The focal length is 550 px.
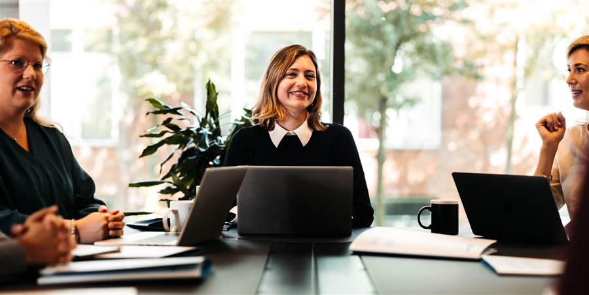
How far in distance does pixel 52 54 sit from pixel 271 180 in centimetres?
239

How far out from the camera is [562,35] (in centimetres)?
373

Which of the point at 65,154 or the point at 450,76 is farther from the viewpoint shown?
the point at 450,76

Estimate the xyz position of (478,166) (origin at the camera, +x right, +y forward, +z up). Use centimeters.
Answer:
(133, 399, -14)

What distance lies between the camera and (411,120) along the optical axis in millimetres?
3871

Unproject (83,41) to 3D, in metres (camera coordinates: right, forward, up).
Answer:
(-1.38, 3.62, 0.69)

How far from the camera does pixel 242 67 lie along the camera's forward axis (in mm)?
3529

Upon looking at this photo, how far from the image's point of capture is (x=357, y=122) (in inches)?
143

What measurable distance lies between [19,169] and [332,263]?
3.57 feet

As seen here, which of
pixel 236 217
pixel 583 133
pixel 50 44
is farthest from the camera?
pixel 50 44

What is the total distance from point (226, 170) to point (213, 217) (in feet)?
0.67

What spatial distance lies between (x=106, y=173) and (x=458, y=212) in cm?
265

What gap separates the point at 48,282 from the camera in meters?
1.11

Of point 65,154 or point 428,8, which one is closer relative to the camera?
point 65,154

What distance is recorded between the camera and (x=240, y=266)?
1.31m

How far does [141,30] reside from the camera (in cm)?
368

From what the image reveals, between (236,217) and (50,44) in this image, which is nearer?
(236,217)

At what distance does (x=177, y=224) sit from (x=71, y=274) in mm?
605

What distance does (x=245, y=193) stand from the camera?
1.68 m

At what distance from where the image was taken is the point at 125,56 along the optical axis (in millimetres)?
3684

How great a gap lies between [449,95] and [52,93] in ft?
8.81

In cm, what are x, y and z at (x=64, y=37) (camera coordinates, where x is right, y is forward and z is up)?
(-146, 353, 70)

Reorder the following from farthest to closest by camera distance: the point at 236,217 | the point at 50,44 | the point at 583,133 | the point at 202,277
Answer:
the point at 50,44, the point at 583,133, the point at 236,217, the point at 202,277
